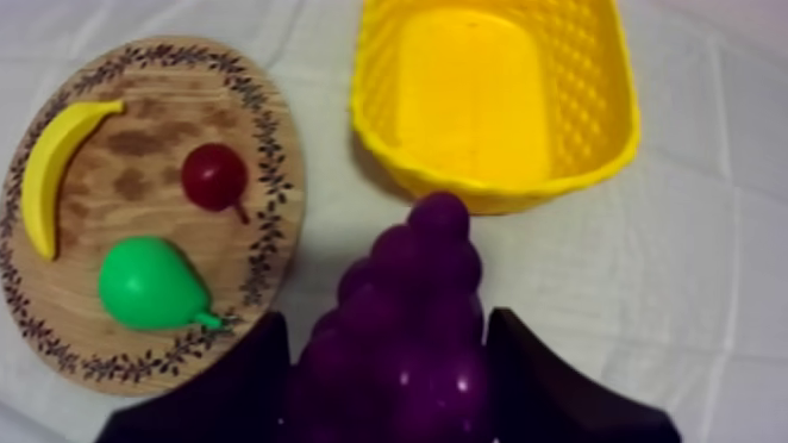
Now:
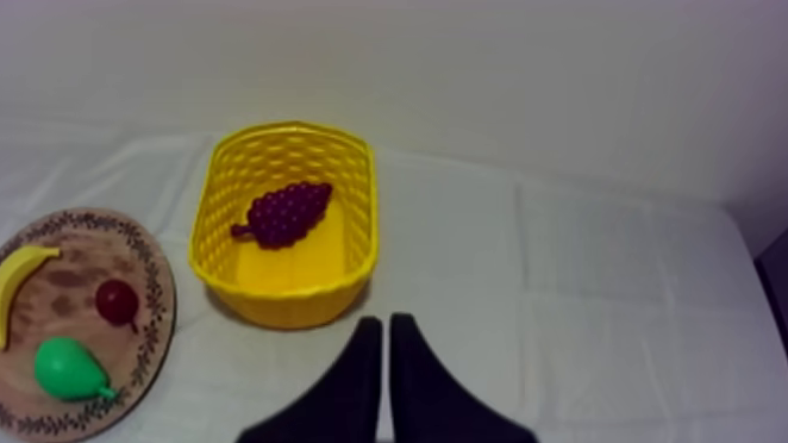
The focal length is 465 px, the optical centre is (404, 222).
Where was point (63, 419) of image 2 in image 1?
[145, 359]
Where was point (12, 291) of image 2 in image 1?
[58, 170]
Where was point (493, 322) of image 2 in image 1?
[713, 222]
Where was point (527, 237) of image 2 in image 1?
[744, 117]
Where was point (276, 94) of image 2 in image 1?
out of view
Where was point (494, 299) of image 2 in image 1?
[715, 192]
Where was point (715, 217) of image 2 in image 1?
out of view
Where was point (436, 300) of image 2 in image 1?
[657, 185]
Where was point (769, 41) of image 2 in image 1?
out of view
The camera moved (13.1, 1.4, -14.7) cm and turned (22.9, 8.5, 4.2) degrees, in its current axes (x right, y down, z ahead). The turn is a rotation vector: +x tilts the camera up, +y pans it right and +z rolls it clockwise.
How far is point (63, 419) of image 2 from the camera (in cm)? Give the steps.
Match in image 1: (145, 359)
Lens distortion: too large to triangulate
Depth ≈ 34.6 cm
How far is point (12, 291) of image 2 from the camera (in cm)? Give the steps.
Match in image 1: (58, 170)
Lens distortion: too large to triangulate
Depth ≈ 40.5 cm
